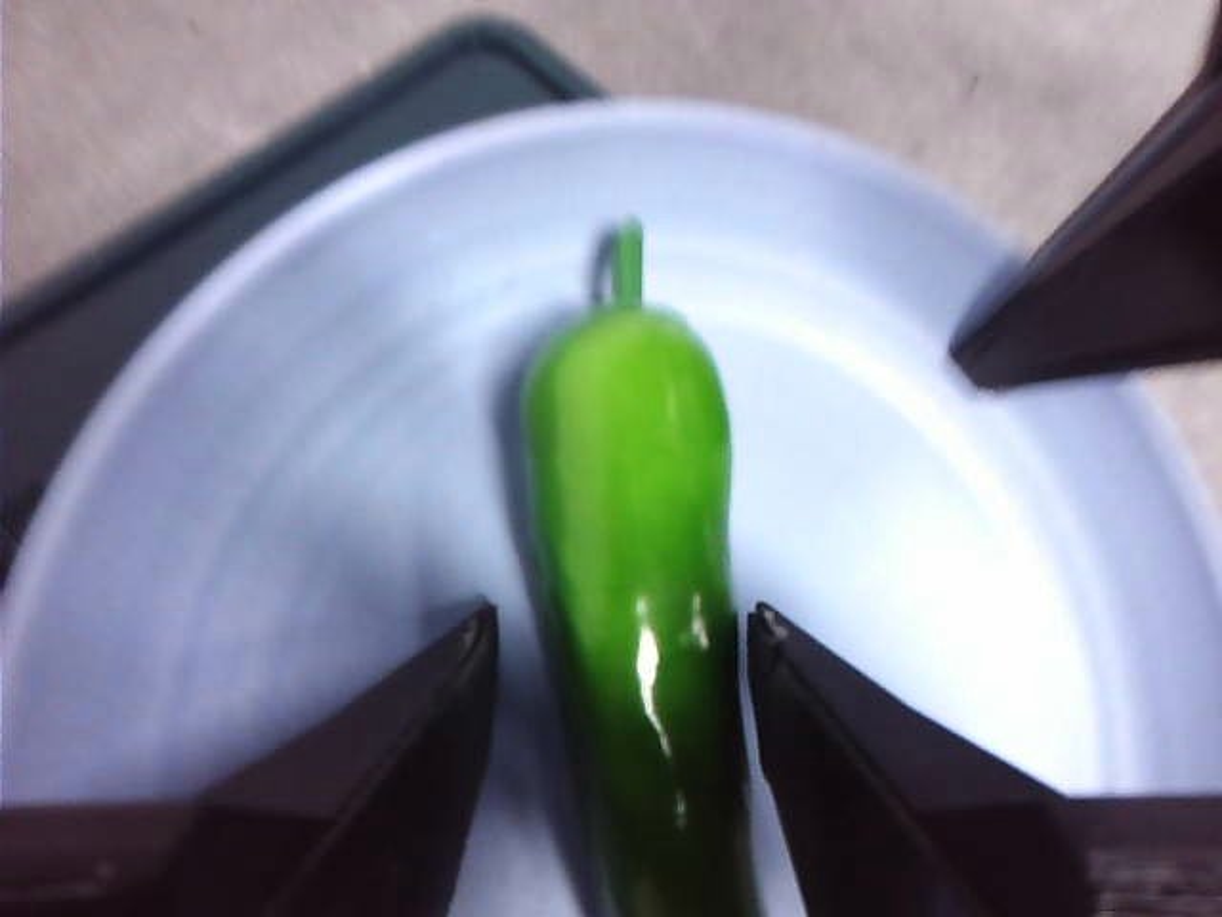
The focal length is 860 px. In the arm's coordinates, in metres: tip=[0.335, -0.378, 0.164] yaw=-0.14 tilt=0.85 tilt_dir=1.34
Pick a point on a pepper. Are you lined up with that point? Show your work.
Pepper: at (631, 497)
Where the gripper would land if it went straight down: (624, 634)
Error right in the picture ≈ -0.001 m
Error up in the picture ≈ 0.015 m
Picture right, in the arm's axes = (cos(yaw), sin(yaw)) = (cos(-0.14), sin(-0.14)) = (0.990, -0.140)
Picture up, in the arm's axes = (-sin(yaw), cos(yaw)) = (0.140, 0.990)
Move = error right · picture right + error up · picture up = -0.001 · (0.990, -0.140) + 0.015 · (0.140, 0.990) = (0.001, 0.015) m
New position = tip + move = (0.335, -0.378) + (0.001, 0.015) = (0.336, -0.363) m
Distance to move = √(0.001² + 0.015²) = 0.015 m
Lined up (within 0.02 m)? 0.015 < 0.02, so yes
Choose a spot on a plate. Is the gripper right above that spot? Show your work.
Plate: at (917, 537)
Where the gripper would land if it went straight down: (624, 634)
Error right in the picture ≈ 0.063 m
Error up in the picture ≈ 0.030 m
Picture right, in the arm's axes = (cos(yaw), sin(yaw)) = (cos(-0.14), sin(-0.14)) = (0.990, -0.140)
Picture up, in the arm's axes = (-sin(yaw), cos(yaw)) = (0.140, 0.990)
Move = error right · picture right + error up · picture up = 0.063 · (0.990, -0.140) + 0.030 · (0.140, 0.990) = (0.067, 0.021) m
New position = tip + move = (0.335, -0.378) + (0.067, 0.021) = (0.402, -0.357) m
Distance to move = √(0.067² + 0.021²) = 0.070 m
Lined up (within 0.02 m)? 0.070 ≥ 0.02, so no
